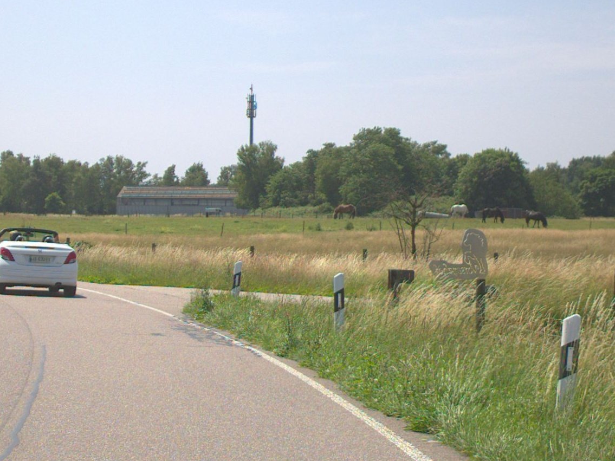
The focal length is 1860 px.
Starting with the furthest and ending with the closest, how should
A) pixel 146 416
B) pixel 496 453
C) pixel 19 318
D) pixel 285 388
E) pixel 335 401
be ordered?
1. pixel 19 318
2. pixel 285 388
3. pixel 335 401
4. pixel 146 416
5. pixel 496 453

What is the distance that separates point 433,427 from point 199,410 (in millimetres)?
2804

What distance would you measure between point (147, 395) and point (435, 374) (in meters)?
2.88

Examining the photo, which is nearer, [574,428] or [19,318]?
[574,428]

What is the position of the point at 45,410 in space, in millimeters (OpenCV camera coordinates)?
(-2343, 1601, 16549)

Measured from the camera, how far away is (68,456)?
13.1 meters

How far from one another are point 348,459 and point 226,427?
232cm

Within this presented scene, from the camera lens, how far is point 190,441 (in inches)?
564

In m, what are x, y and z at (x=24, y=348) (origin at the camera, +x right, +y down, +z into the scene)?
(-3.85, 1.59, 25.12)

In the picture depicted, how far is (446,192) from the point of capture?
47.6 meters

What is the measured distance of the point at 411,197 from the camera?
4794cm

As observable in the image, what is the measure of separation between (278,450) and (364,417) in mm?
3055

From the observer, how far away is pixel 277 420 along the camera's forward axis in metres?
16.2

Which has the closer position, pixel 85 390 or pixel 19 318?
pixel 85 390

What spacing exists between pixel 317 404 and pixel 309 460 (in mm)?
4536

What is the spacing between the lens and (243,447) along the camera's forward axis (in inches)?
550

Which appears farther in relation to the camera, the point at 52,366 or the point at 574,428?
the point at 52,366

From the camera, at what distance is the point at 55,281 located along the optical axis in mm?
36938

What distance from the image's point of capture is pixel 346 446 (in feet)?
46.7

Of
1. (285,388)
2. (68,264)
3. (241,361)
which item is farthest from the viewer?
(68,264)

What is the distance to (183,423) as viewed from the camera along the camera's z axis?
15629 millimetres

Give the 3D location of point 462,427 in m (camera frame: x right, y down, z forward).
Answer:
(1.17, 1.47, 14.03)

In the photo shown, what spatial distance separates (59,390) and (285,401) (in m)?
2.29
